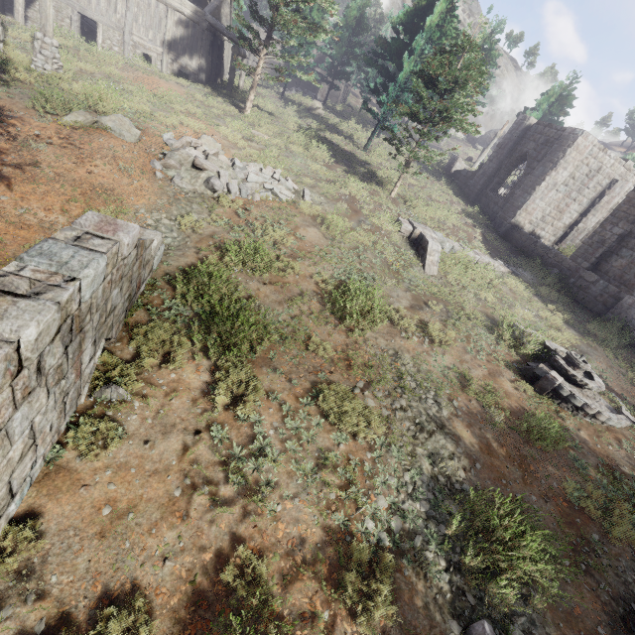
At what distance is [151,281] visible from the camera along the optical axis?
7488mm

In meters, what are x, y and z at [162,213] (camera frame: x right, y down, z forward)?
(-4.63, -3.09, 9.48)

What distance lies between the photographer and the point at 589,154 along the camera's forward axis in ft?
64.2

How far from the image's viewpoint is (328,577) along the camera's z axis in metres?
4.53

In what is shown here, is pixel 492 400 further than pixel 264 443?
Yes

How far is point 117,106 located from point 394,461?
50.8 feet

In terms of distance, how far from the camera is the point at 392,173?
21391 mm

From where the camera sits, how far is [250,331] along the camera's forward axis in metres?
7.09

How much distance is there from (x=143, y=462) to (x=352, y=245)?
32.3 feet

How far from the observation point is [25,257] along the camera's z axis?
12.4 feet

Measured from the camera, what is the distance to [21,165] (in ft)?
26.9

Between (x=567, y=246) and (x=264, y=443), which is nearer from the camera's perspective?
(x=264, y=443)

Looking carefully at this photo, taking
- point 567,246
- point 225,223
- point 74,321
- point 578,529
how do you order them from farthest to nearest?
1. point 567,246
2. point 225,223
3. point 578,529
4. point 74,321

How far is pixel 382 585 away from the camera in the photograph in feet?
15.3

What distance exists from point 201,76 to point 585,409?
2857 cm

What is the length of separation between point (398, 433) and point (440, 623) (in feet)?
9.79

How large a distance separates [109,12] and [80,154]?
64.3ft

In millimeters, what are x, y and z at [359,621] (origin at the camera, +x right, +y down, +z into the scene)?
(550, 3966, 4141)

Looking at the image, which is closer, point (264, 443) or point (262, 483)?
point (262, 483)

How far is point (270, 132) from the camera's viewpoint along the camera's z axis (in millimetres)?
18625

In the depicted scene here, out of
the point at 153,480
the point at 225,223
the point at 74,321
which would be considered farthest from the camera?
the point at 225,223

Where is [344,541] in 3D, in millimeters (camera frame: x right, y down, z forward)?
(425, 3485, 4945)

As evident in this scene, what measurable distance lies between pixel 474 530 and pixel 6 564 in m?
6.53
